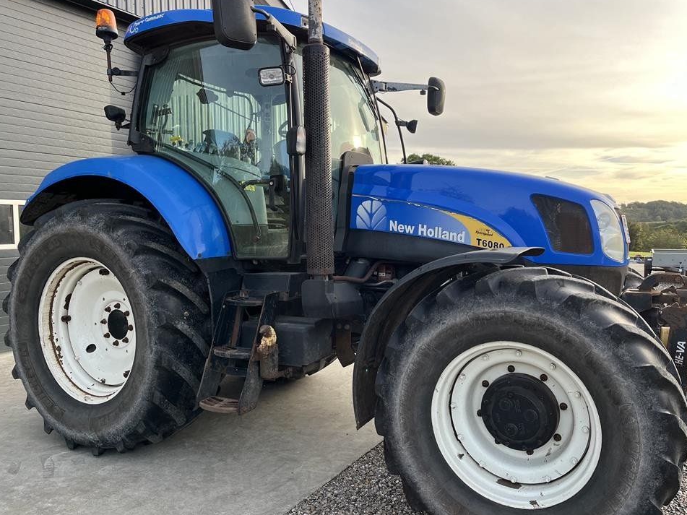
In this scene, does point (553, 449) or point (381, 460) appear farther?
point (381, 460)

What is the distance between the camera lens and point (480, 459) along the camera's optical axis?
7.03 feet

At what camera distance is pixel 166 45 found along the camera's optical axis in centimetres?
323

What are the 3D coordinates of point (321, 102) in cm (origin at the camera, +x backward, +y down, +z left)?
(-265, -78, 11)

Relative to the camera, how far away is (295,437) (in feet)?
10.7

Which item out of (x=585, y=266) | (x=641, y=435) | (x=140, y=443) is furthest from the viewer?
(x=140, y=443)

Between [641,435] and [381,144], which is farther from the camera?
[381,144]

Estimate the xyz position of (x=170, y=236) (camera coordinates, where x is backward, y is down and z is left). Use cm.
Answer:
(-305, -12, 100)

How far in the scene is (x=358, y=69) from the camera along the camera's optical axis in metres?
3.31

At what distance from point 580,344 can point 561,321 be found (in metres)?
0.10

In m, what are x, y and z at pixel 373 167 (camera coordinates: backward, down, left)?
(-2.88, -0.50, -0.17)

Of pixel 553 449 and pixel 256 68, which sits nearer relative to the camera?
pixel 553 449

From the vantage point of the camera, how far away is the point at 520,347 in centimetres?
205

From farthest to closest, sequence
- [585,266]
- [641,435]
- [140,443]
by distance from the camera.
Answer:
[140,443] > [585,266] > [641,435]

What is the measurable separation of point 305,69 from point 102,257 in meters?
1.53

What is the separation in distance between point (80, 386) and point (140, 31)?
216cm

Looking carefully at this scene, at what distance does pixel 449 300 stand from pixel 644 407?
2.56ft

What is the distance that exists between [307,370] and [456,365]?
141 centimetres

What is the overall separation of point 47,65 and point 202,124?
12.5ft

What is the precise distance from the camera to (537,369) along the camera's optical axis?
82.6 inches

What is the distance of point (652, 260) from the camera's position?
35.8ft

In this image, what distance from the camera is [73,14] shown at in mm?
5935

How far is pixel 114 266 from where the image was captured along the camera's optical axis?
2.92m
